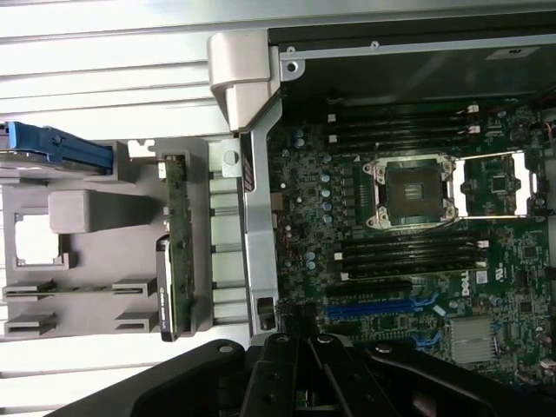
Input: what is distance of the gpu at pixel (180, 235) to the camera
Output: About 31.0cm
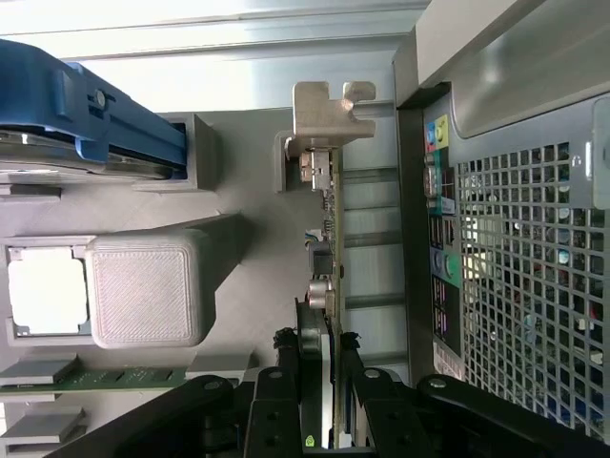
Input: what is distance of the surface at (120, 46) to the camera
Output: About 22.6cm
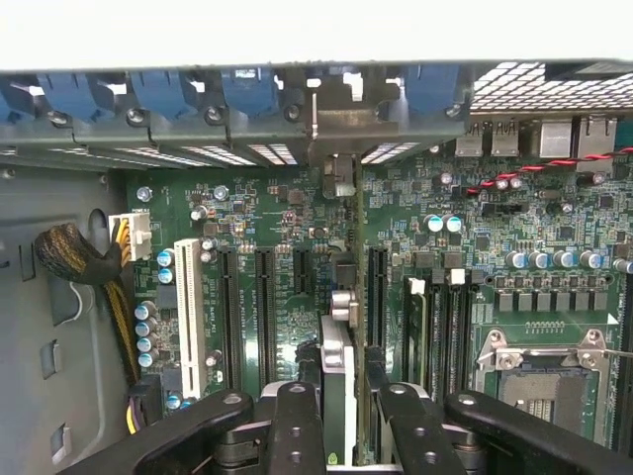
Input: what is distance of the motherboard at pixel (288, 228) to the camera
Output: About 21.2cm
